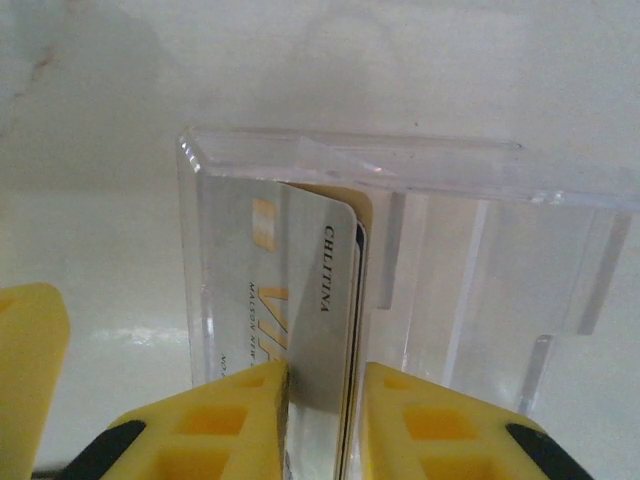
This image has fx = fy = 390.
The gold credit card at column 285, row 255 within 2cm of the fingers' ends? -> nope
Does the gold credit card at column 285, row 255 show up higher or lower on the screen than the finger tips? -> higher
